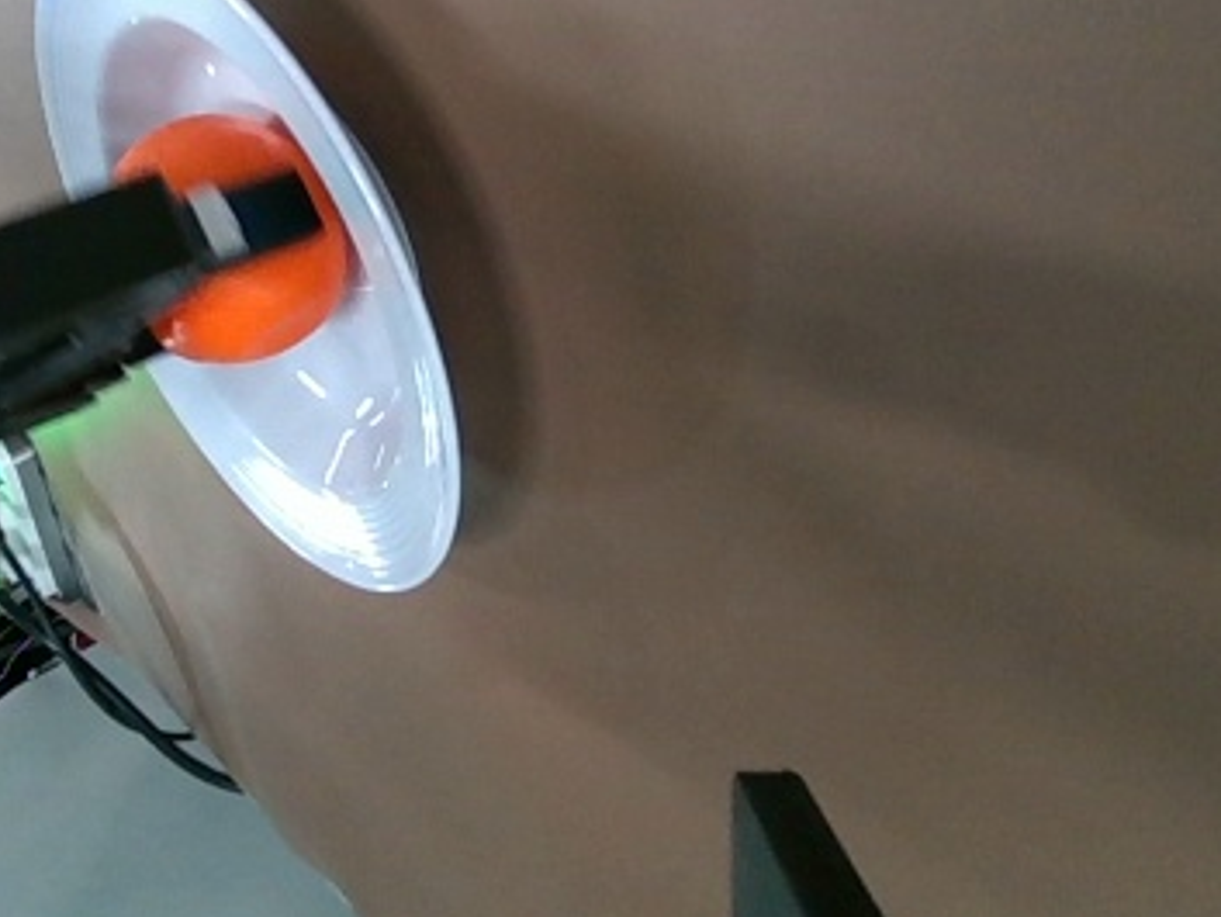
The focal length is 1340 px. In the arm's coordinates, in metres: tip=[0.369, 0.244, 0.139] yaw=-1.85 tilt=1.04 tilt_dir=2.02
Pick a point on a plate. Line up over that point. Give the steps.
Plate: at (333, 437)
Where the gripper would land: (992, 324)
Offset right in the picture ≈ -0.179 m
Offset up in the picture ≈ -0.166 m
Picture right, in the arm's axes = (cos(yaw), sin(yaw)) = (cos(-1.85), sin(-1.85)) = (-0.276, -0.961)
Picture up, in the arm's axes = (-sin(yaw), cos(yaw)) = (0.961, -0.276)
Move = offset right * picture right + offset up * picture up = -0.179 * (-0.276, -0.961) + (-0.166) * (0.961, -0.276) = (-0.110, 0.218) m
Target = tip + move = (0.369, 0.244) + (-0.110, 0.218) = (0.259, 0.462) m
Length of the move = sqrt((-0.110)^2 + 0.218^2) = 0.244 m
Lined up before the move (within 0.02 m)? 0.244 >= 0.02, so no
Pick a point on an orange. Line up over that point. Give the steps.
Orange: at (257, 309)
Where the gripper would land: (992, 324)
Offset right in the picture ≈ -0.174 m
Offset up in the picture ≈ -0.093 m
Picture right, in the arm's axes = (cos(yaw), sin(yaw)) = (cos(-1.85), sin(-1.85)) = (-0.276, -0.961)
Picture up, in the arm's axes = (-sin(yaw), cos(yaw)) = (0.961, -0.276)
Move = offset right * picture right + offset up * picture up = -0.174 * (-0.276, -0.961) + (-0.093) * (0.961, -0.276) = (-0.041, 0.193) m
Target = tip + move = (0.369, 0.244) + (-0.041, 0.193) = (0.328, 0.437) m
Length of the move = sqrt((-0.041)^2 + 0.193^2) = 0.197 m
Lined up before the move (within 0.02 m)? 0.197 >= 0.02, so no
